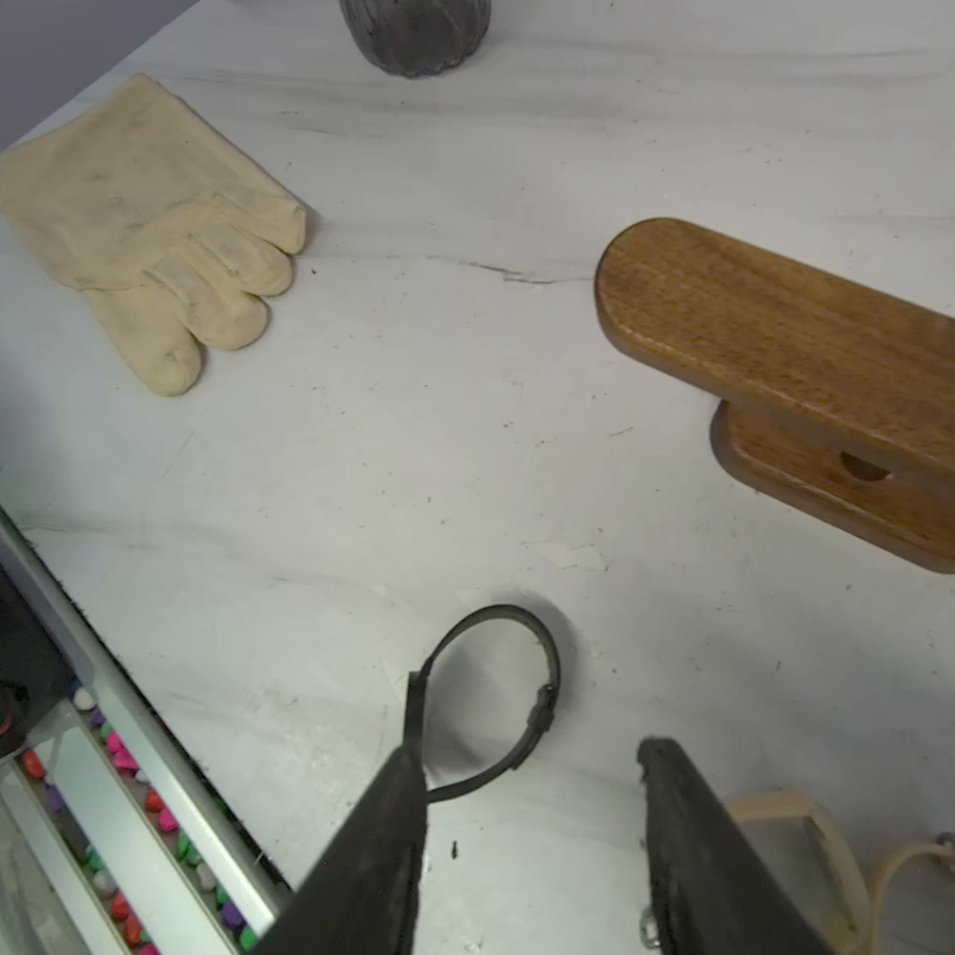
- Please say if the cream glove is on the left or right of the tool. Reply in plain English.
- Aligning the TCP with the cream glove requires a shift to the left.
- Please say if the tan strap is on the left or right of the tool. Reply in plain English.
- Aligning the TCP with the tan strap requires a shift to the right.
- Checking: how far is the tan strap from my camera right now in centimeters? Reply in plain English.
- The z-distance from the camera to the tan strap is 19.2 centimetres.
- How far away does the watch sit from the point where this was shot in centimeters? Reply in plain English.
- The distance from the camera to the watch is 21.9 centimetres.
